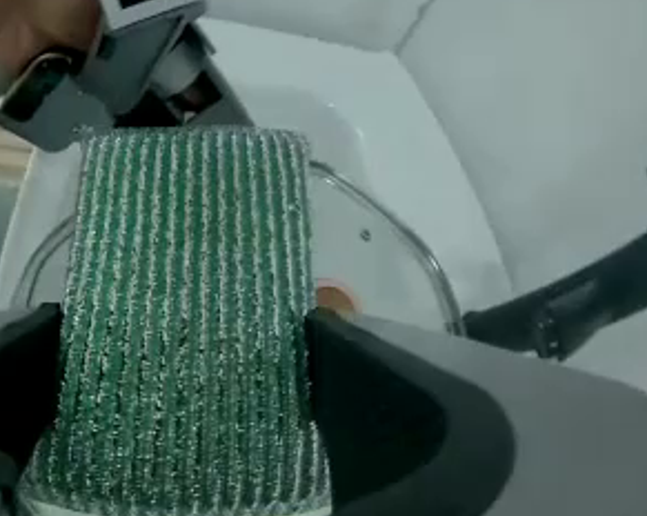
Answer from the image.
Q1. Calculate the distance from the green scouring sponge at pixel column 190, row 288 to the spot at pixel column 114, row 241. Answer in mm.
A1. Around 24 mm

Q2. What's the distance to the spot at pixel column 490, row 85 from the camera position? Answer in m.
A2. Around 0.373 m

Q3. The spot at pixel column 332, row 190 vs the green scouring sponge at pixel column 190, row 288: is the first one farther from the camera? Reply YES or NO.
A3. YES

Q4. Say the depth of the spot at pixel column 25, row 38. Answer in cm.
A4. Around 8.5 cm

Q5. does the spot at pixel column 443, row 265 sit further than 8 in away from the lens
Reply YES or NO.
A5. YES

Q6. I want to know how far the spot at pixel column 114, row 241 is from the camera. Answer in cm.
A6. Around 7.8 cm

